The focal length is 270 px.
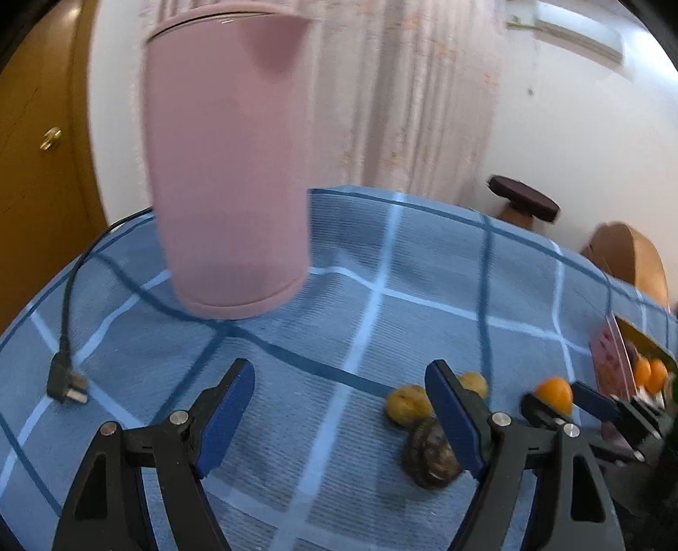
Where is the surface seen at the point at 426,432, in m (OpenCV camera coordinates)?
(0.046, 0.080, 0.118)

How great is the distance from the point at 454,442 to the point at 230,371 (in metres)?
0.089

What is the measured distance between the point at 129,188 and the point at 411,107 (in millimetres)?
1243

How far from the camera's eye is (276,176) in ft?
0.548

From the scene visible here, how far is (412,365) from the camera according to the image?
0.183 metres

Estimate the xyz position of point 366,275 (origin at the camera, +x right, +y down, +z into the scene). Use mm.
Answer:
(27, 0, 265)

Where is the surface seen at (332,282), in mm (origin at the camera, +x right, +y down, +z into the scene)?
(-6, 6, 246)

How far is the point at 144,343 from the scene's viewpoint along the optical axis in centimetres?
16.7

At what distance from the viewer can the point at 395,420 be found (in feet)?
0.454

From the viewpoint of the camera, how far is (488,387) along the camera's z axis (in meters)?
0.170

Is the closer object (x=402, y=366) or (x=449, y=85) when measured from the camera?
(x=402, y=366)

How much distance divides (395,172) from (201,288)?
1239 millimetres

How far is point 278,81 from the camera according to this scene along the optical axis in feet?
0.421

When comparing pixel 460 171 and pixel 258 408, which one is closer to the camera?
pixel 258 408

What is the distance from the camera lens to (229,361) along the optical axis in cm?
16.9

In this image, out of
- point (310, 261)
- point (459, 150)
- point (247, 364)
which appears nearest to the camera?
point (247, 364)

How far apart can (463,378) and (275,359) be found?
129 mm

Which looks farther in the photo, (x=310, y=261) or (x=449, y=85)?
(x=449, y=85)

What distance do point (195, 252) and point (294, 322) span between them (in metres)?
0.092

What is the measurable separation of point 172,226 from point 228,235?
44 millimetres

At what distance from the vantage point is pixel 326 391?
0.527 ft

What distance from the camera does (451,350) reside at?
0.197 m

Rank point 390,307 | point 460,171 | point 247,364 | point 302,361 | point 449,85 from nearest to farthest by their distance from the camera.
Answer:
point 247,364, point 302,361, point 390,307, point 449,85, point 460,171
